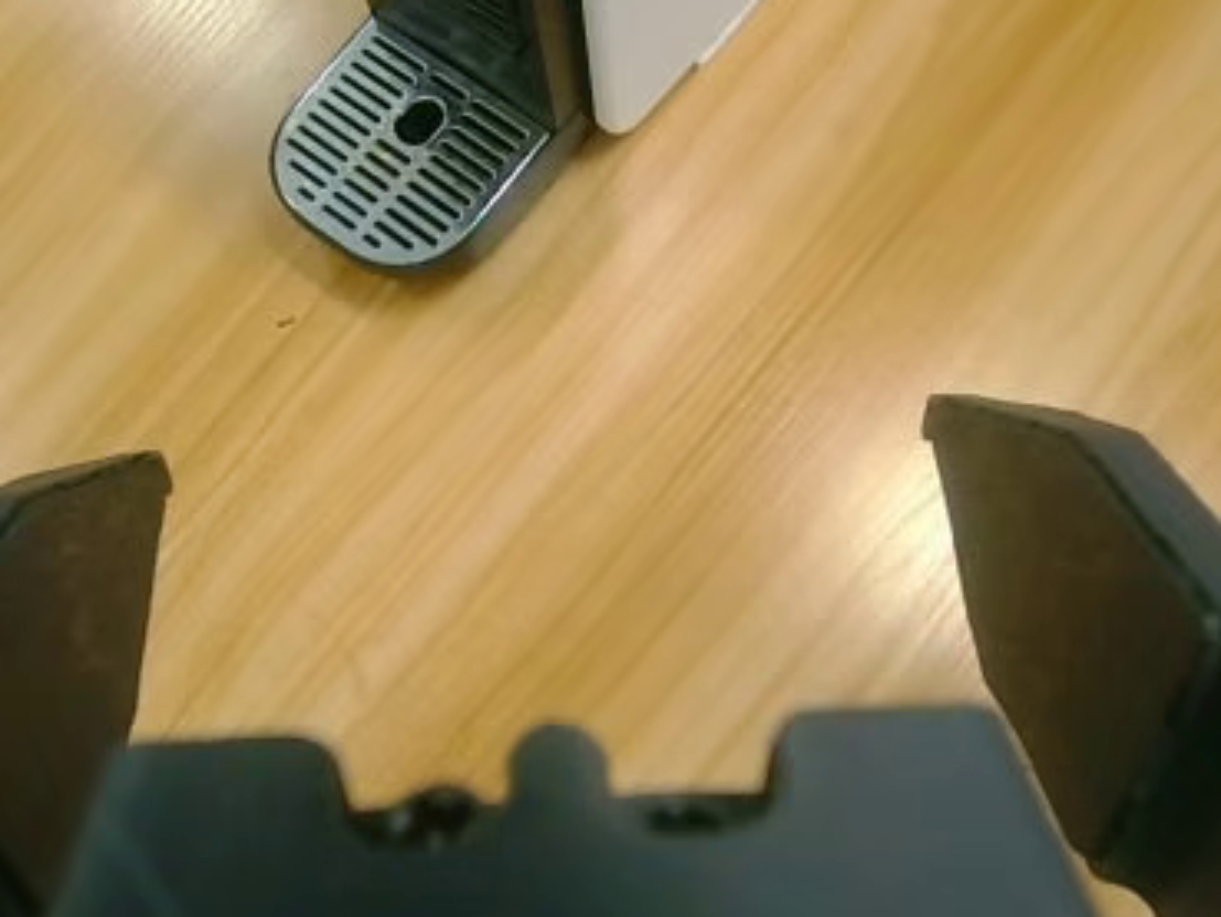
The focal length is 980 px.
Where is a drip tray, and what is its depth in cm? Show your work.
Pixel: (402, 160)
Edges: (354, 257), (461, 74)
Apparent span = √((461 − 354)² + (257 − 74)²) = 212 px
Actual span ≈ 7.6 cm
Distance from the camera = focal length × actual span ÷ apparent span = 980 × 7.6 ÷ 212 = 35.1 cm
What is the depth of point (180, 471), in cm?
34.9
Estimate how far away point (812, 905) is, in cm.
4.8
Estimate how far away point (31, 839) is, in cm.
8.7
